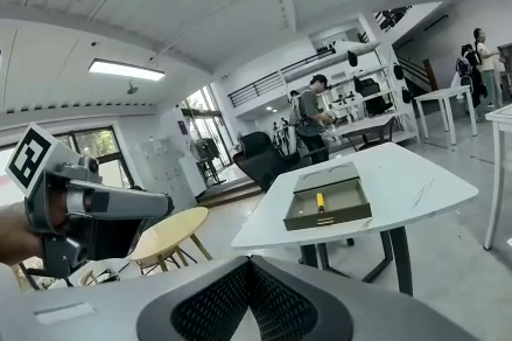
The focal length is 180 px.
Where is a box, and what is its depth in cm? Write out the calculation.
Pixel: (338, 185)
Endpoints: (291, 203), (362, 189)
Span in pixels = sqrt((362 - 291)^2 + (203 - 189)^2) = 72 px
True span: about 24.5 cm
Distance = focal length * true span / span in pixels = 180 * 24.5 / 72 = 61.2 cm
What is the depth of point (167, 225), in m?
1.131
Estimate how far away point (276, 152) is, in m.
1.647
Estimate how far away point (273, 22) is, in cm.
265.2
